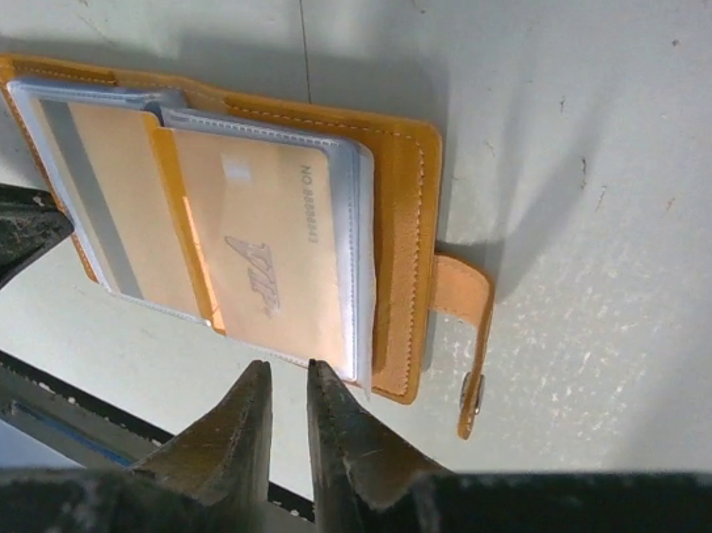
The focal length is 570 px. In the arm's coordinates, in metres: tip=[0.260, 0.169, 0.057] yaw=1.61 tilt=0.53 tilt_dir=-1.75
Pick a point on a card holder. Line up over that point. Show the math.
Card holder: at (426, 280)
Where the gripper would land: (342, 297)
Gap right in the image ≈ 0.021 m
Gap up in the image ≈ 0.010 m
Image right, in the arm's axes = (cos(yaw), sin(yaw)) = (cos(1.61), sin(1.61)) = (-0.039, 0.999)
Image up, in the arm's axes = (-sin(yaw), cos(yaw)) = (-0.999, -0.039)
Move = gap right × image right + gap up × image up = 0.021 × (-0.039, 0.999) + 0.010 × (-0.999, -0.039) = (-0.011, 0.021) m
New position = tip + move = (0.260, 0.169) + (-0.011, 0.021) = (0.249, 0.190) m
Length of the move = √((-0.011)² + 0.021²) = 0.024 m
Lined up already (within 0.02 m)? 0.024 ≥ 0.02, so no
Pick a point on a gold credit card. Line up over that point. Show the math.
Gold credit card: at (256, 182)
Where the gripper would land: (342, 297)
Gap right in the image ≈ -0.028 m
Gap up in the image ≈ 0.032 m
Image right, in the arm's axes = (cos(yaw), sin(yaw)) = (cos(1.61), sin(1.61)) = (-0.039, 0.999)
Image up, in the arm's axes = (-sin(yaw), cos(yaw)) = (-0.999, -0.039)
Move = gap right × image right + gap up × image up = -0.028 × (-0.039, 0.999) + 0.032 × (-0.999, -0.039) = (-0.031, -0.029) m
New position = tip + move = (0.260, 0.169) + (-0.031, -0.029) = (0.229, 0.140) m
Length of the move = √((-0.031)² + (-0.029)²) = 0.042 m
Lined up already (within 0.02 m)? 0.042 ≥ 0.02, so no
